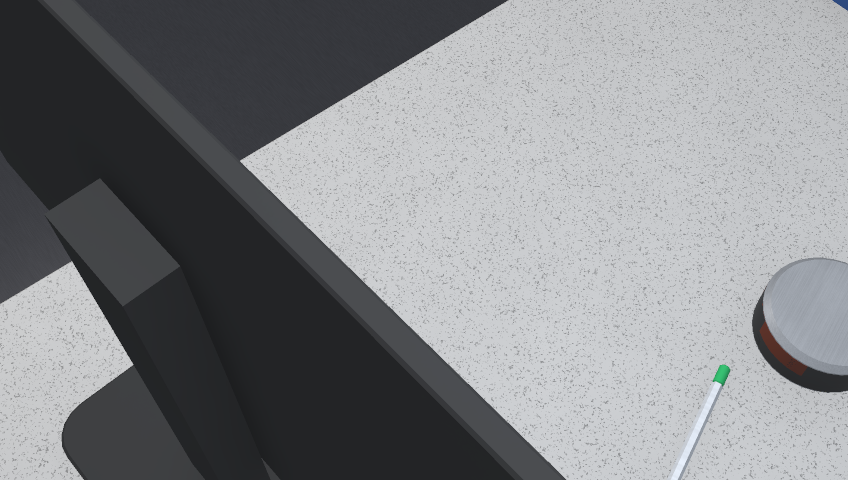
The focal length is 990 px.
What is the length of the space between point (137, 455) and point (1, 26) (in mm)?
324

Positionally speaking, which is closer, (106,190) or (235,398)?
(106,190)

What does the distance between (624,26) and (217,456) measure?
1.663 ft

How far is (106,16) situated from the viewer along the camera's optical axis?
1.882 m

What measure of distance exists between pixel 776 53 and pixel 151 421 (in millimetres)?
554

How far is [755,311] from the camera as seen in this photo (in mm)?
655

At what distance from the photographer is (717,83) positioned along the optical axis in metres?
0.779

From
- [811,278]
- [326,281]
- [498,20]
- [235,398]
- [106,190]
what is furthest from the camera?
[498,20]

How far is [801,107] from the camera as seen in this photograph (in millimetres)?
765

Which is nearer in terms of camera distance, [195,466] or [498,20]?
[195,466]

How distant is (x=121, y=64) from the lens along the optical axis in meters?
0.274

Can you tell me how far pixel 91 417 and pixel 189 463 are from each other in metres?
0.072

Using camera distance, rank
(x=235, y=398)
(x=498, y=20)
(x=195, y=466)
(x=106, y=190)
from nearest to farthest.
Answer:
(x=106, y=190), (x=235, y=398), (x=195, y=466), (x=498, y=20)

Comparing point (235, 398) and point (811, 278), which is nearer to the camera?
point (235, 398)

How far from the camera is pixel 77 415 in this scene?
623 millimetres

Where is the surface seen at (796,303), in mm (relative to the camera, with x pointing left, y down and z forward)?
(-238, 41, 631)

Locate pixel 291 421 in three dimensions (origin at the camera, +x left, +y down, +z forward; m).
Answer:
(0.052, 0.072, 0.390)

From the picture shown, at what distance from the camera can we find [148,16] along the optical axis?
74.03 inches

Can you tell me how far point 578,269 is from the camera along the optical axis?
688mm

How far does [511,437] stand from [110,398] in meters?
0.473

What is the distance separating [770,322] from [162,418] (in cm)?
38.9

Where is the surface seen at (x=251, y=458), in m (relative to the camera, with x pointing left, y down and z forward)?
(0.091, 0.115, 0.521)

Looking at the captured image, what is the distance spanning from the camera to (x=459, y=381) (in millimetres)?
220
